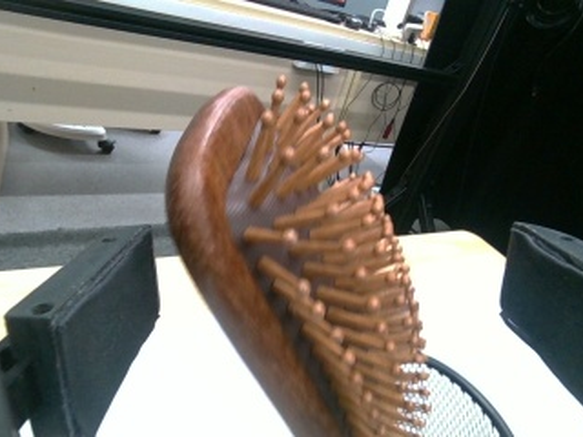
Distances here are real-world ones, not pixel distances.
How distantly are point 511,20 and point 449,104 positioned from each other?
0.280 meters

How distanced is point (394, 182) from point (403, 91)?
401 millimetres

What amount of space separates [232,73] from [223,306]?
1305mm

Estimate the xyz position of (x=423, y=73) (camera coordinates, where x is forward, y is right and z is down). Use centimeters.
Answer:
(118.4, 39.6, -43.5)

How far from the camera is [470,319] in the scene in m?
0.390

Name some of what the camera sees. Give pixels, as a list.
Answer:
- mesh cup [456,406]

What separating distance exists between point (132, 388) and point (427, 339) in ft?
0.801

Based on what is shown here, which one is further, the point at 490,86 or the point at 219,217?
the point at 490,86

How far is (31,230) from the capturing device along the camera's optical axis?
1201mm

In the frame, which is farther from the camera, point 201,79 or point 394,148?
point 394,148

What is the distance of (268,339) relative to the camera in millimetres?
82

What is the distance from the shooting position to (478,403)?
7.18 inches

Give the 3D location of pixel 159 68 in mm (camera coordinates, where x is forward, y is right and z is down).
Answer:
(1173, -394, -449)

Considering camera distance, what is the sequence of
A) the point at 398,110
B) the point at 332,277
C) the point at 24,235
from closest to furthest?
the point at 332,277
the point at 24,235
the point at 398,110

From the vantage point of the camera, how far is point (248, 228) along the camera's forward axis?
0.081 m

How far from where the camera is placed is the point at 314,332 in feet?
0.280

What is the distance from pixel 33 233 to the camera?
3.907 ft

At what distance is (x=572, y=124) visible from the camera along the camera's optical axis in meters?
1.175
